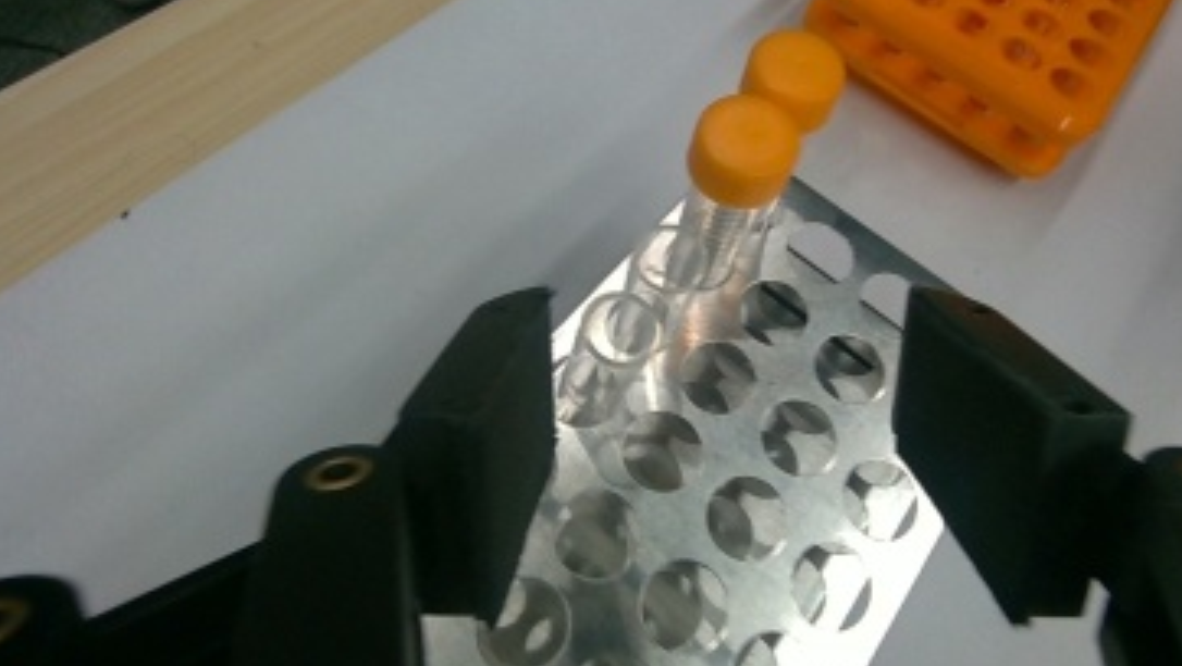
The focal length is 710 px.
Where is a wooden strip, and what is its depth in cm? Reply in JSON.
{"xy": [102, 125], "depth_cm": 28.3}
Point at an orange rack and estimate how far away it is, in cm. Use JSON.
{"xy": [990, 4], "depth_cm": 29.4}
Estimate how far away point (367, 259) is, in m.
0.251
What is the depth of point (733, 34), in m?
0.323
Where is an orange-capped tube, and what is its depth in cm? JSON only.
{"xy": [795, 70], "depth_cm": 14.7}
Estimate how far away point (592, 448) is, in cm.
16.1
